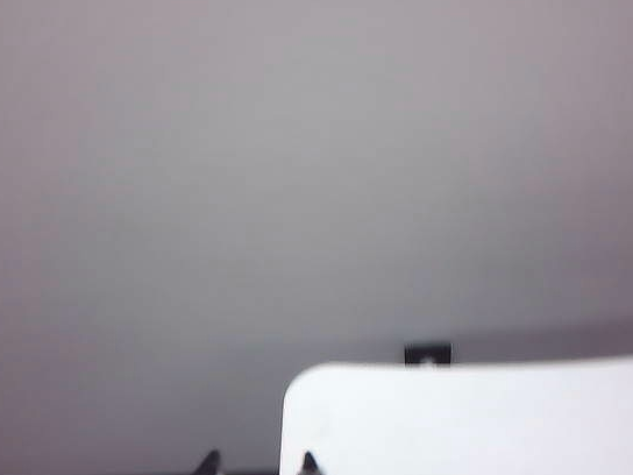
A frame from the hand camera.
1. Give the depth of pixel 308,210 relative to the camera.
83.9 cm
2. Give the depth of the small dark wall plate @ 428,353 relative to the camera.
99.5 cm
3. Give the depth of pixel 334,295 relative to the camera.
92.7 cm
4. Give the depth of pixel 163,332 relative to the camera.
97.5 cm
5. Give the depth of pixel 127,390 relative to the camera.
105.4 cm
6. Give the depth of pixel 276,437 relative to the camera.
114.0 cm
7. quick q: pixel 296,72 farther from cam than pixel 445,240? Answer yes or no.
no
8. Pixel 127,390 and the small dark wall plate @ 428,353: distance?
60.1 cm
